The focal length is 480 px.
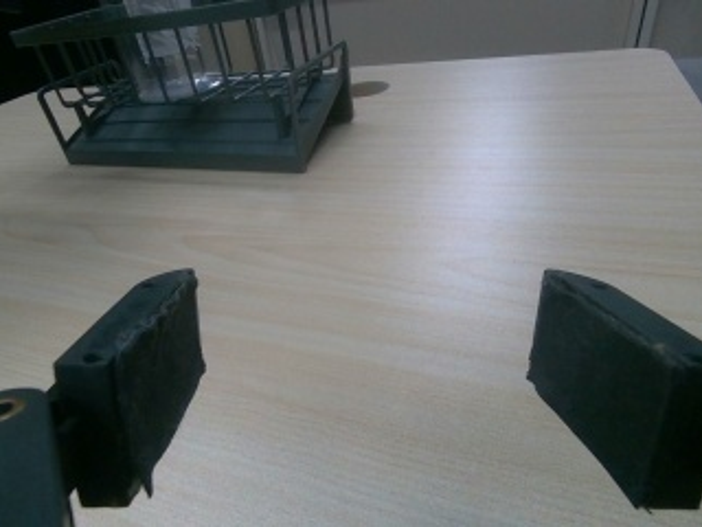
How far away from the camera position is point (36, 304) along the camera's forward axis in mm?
232

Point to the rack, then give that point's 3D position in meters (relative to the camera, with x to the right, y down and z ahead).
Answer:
(196, 132), at (-0.116, -0.098, 0.351)

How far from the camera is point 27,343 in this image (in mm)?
208

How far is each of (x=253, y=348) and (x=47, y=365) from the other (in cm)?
9.1

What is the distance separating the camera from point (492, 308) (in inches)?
7.58

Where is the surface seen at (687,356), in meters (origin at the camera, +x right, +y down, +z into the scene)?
(0.044, 0.012, 0.065)

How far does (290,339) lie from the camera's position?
0.19m

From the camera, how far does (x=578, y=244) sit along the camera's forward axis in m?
0.22

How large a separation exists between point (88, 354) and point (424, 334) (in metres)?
0.14

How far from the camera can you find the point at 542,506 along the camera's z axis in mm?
130

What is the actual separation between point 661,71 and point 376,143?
0.759 ft

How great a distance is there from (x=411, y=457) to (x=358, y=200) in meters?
0.16

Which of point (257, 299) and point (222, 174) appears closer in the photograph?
point (257, 299)

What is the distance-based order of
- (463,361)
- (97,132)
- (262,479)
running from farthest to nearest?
(97,132), (463,361), (262,479)

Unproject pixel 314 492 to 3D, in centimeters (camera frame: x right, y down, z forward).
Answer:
(-1.1, 6.7, 13.9)

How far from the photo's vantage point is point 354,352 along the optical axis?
0.18m

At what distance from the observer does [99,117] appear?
15.59 inches

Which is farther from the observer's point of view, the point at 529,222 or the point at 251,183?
the point at 251,183
